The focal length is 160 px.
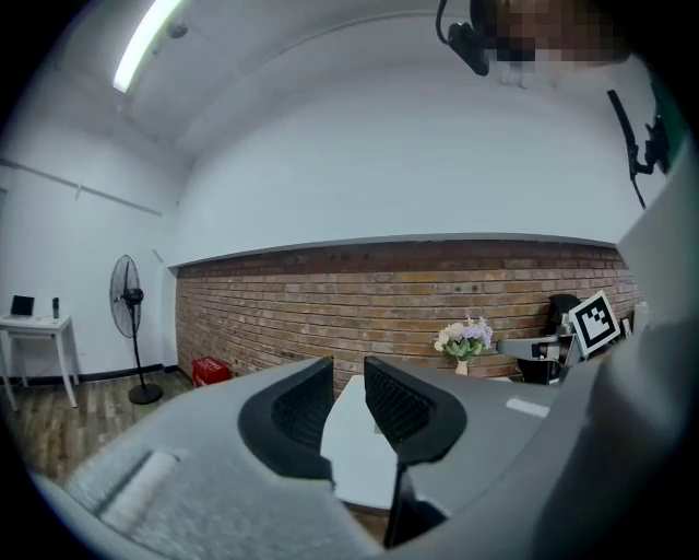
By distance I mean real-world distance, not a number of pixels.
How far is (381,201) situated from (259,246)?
737 mm

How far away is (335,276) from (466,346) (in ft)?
2.36

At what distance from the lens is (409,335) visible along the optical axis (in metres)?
0.75

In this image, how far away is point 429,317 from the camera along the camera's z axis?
0.73m

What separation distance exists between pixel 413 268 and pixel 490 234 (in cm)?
39.1

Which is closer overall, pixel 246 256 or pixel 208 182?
pixel 246 256

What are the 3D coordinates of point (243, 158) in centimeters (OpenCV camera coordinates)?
(-96.0, -109.0, 114.4)

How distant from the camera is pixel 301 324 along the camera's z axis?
0.93 meters

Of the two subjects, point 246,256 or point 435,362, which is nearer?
point 435,362

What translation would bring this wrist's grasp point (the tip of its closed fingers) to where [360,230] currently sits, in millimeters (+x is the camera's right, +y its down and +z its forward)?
(47, -270, 615)

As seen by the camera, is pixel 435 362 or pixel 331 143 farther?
pixel 331 143

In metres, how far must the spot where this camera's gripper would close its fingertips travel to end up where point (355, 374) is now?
0.82

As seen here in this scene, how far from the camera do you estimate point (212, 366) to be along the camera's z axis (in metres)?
1.03

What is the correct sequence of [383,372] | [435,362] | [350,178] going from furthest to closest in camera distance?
[350,178] > [435,362] > [383,372]

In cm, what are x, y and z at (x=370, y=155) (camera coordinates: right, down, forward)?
(11.6, -64.5, 74.9)

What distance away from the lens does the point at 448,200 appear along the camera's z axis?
0.62 metres

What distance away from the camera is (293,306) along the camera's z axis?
3.154 feet

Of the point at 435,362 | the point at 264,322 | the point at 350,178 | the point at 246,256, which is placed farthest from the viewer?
the point at 246,256

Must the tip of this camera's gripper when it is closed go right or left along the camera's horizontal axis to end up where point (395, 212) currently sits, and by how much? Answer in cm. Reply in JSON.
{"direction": "right", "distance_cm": 20.0}

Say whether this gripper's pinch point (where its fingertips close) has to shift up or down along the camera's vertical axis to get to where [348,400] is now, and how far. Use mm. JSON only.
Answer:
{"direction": "down", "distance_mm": 446}

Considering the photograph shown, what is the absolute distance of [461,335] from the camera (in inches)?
22.92

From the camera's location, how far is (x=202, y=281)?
135.3 centimetres

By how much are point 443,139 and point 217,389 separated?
111.5cm

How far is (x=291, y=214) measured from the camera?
86.0 centimetres

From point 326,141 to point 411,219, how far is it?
755mm

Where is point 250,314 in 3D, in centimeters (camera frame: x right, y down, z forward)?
(-70.6, 26.3, 106.9)

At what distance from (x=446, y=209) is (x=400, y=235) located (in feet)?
0.77
